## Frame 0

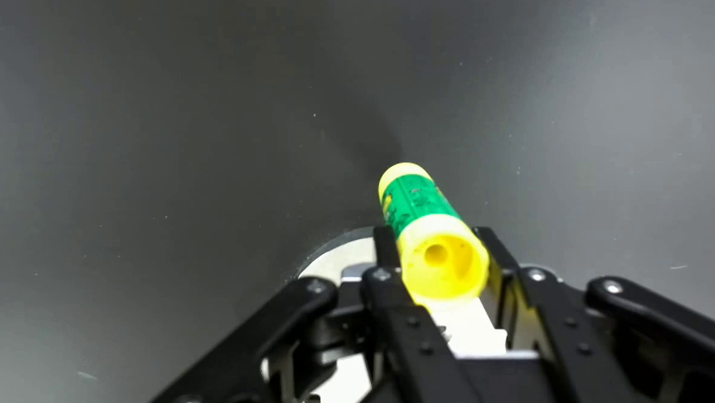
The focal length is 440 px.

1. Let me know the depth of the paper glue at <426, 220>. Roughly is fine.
0.16 m or so.
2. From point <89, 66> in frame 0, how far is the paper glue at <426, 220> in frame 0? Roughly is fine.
Close to 0.23 m.
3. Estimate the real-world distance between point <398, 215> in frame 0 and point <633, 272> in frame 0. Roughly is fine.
The distance is about 0.20 m.
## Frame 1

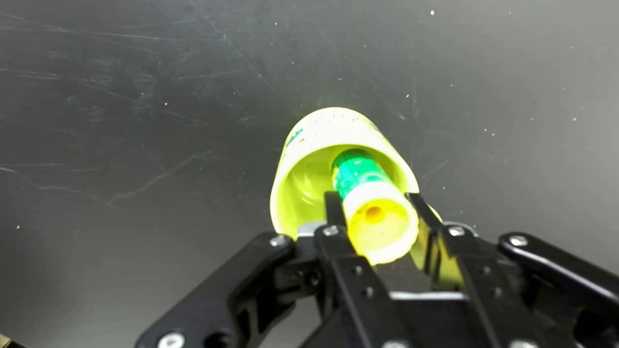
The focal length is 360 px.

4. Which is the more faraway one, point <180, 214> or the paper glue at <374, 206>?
Point <180, 214> is deeper.
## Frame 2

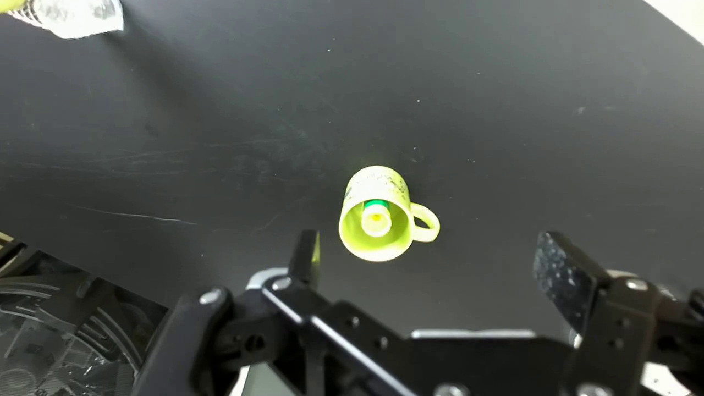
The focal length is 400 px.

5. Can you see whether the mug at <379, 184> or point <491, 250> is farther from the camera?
Point <491, 250> is the more distant one.
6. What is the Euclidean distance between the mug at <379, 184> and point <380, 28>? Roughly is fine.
Looks like 0.18 m.
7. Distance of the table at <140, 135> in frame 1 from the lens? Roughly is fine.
The table at <140, 135> in frame 1 sits about 0.29 m away.
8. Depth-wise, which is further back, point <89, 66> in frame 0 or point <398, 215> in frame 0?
Point <89, 66> in frame 0.
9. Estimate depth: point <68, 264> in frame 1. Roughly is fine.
Somewhere near 0.34 m.
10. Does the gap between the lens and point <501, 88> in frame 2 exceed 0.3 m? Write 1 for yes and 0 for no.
1
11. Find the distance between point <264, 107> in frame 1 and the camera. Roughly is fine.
Depth: 0.28 m.
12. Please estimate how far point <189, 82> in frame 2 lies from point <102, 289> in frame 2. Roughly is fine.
About 0.58 m.
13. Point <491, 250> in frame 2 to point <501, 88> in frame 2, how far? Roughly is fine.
Approximately 0.23 m.
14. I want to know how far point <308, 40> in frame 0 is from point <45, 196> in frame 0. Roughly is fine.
About 0.20 m.
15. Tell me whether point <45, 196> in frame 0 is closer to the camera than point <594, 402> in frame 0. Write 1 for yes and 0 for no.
0
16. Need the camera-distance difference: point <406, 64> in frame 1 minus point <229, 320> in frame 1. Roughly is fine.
Point <406, 64> in frame 1 is 0.18 m farther back.
